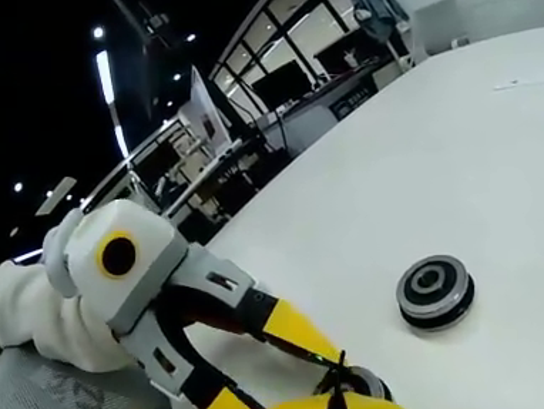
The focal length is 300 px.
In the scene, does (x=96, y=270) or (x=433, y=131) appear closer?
(x=96, y=270)

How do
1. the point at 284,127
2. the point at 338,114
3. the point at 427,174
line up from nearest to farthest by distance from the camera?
1. the point at 427,174
2. the point at 338,114
3. the point at 284,127

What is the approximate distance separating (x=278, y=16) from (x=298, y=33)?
0.444m

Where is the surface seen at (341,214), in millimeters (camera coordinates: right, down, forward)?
(74, 10, 319)

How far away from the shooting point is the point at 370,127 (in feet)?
1.768

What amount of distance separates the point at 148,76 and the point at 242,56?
496.4 centimetres

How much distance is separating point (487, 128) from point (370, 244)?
19.2cm

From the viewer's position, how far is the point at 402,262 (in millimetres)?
193

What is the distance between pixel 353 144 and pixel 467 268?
1.294 feet

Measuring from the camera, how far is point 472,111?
1.049ft

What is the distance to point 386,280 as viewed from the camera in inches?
7.50

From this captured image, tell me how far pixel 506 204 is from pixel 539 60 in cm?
42.0

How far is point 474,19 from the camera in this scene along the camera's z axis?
908mm

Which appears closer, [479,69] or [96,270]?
[96,270]

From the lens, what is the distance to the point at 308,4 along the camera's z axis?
134.86 inches

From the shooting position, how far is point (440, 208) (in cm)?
21.0

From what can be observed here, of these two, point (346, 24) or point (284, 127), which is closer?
point (284, 127)

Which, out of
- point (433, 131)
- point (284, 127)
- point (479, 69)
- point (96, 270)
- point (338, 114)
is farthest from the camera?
point (284, 127)

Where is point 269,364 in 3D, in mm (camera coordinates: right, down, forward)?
(-5, 116, 200)

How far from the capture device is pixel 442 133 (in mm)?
322

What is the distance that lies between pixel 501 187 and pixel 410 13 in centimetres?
246.6

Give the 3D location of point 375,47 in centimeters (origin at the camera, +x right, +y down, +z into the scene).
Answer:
(82.1, -141.7, 229.3)

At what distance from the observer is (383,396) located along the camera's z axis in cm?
10.8
